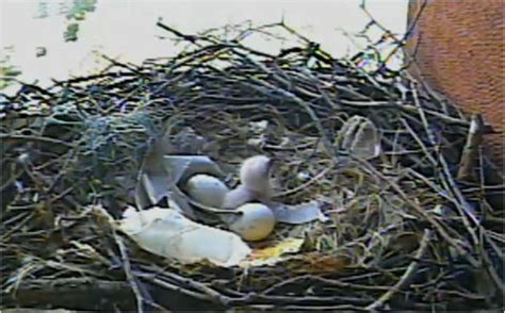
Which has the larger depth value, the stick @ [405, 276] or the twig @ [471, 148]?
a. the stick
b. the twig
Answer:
b.
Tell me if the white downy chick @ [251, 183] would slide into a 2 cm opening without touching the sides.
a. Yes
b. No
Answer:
b.
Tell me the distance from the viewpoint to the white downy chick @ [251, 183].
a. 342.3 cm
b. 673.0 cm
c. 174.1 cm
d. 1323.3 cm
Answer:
c.
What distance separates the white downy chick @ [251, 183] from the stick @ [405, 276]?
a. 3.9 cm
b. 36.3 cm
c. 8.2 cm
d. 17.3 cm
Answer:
b.
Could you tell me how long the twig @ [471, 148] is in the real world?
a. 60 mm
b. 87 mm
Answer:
b.
